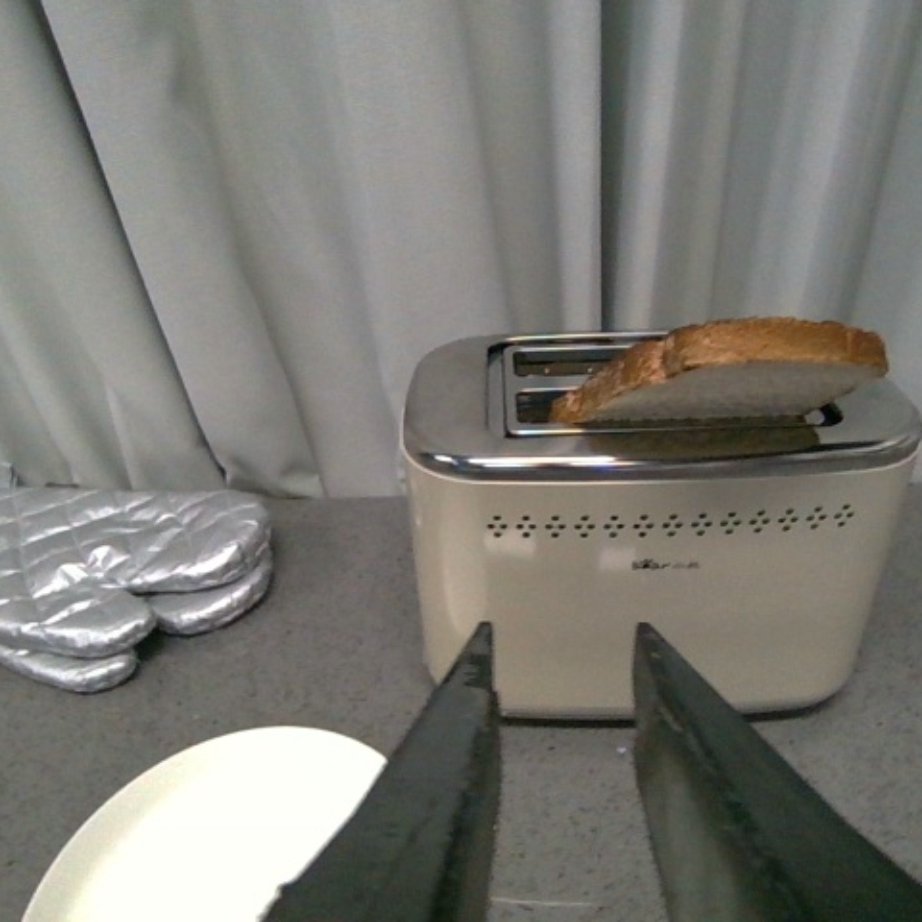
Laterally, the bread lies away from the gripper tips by 8.9 cm right.
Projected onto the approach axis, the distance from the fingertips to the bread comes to 17.5 cm.
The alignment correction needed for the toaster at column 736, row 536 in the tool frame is 10.9 cm right and 13.5 cm down.
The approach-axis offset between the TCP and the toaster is 21.6 cm.
